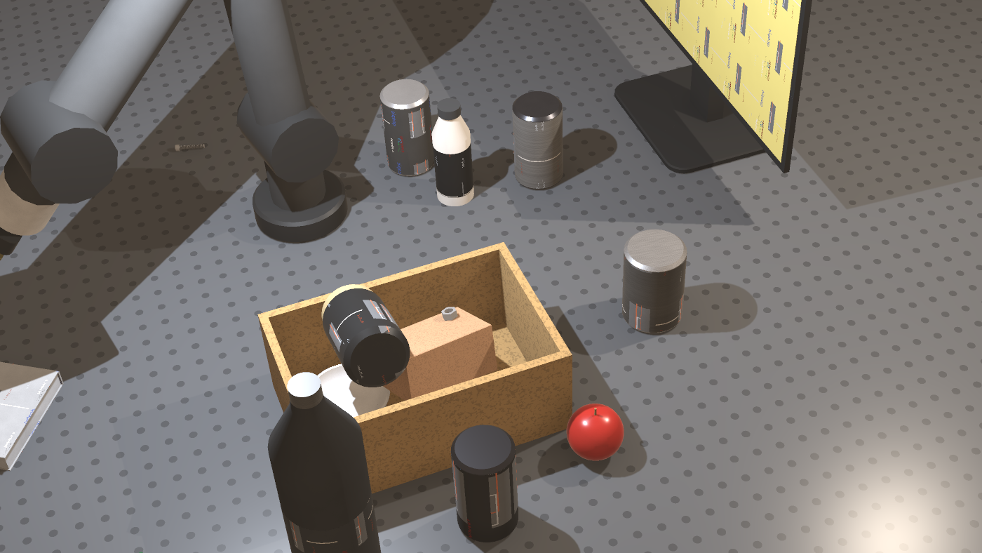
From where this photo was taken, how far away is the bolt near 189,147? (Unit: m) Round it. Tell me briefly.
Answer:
Close to 2.0 m.
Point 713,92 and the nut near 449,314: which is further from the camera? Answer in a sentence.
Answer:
That's point 713,92.
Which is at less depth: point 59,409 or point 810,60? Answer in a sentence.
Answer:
That would be point 59,409.
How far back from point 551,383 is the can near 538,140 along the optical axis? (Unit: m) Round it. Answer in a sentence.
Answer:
The gap is 0.3 m.
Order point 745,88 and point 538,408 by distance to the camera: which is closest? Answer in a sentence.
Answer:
It looks like point 538,408 is nearer.
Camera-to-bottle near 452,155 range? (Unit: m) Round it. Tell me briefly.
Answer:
1.8 m from the camera.
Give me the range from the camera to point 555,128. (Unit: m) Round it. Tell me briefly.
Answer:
1.9 m from the camera.
